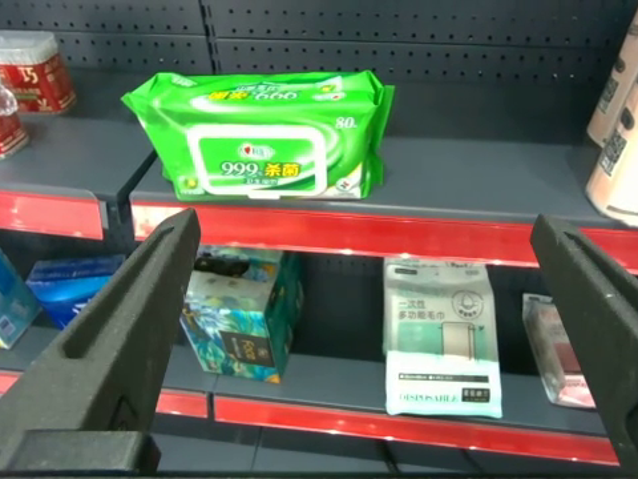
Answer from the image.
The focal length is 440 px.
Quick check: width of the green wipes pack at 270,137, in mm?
105 millimetres.

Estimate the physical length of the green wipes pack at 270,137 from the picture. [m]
0.194 metres.

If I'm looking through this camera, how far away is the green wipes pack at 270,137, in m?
0.347 metres.

